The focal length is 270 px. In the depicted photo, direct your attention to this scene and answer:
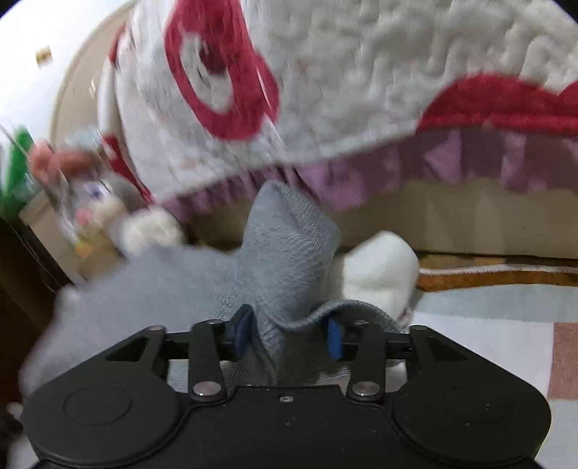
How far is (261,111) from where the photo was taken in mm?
266

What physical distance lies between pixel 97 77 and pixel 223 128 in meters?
0.838

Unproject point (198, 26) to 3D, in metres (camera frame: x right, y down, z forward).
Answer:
(-0.103, -0.270, 0.230)

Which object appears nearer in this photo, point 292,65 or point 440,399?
point 440,399

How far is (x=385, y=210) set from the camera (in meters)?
0.250

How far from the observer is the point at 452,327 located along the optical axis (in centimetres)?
18.3

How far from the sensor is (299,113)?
9.00 inches

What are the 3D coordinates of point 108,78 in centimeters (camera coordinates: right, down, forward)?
(-40.7, -39.4, 42.9)

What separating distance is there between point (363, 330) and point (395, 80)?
0.179 metres

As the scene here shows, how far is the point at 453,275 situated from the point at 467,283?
0.016 meters

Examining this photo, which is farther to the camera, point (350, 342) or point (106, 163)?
point (106, 163)

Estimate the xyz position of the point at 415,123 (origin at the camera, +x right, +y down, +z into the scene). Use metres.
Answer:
(0.103, -0.096, 0.173)

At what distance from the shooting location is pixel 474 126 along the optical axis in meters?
0.141

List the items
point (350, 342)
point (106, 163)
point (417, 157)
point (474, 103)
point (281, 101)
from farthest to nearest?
point (106, 163), point (281, 101), point (417, 157), point (474, 103), point (350, 342)

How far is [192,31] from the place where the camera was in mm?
241

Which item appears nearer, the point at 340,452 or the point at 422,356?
the point at 340,452

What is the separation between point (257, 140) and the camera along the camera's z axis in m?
0.301

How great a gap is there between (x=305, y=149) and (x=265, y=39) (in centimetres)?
11.9

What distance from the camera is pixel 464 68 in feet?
0.388

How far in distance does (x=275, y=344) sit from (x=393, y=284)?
123 millimetres

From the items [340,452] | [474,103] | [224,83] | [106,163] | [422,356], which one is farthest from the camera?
[106,163]

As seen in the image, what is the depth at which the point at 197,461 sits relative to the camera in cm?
3.5

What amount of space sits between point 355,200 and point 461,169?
4.47 inches
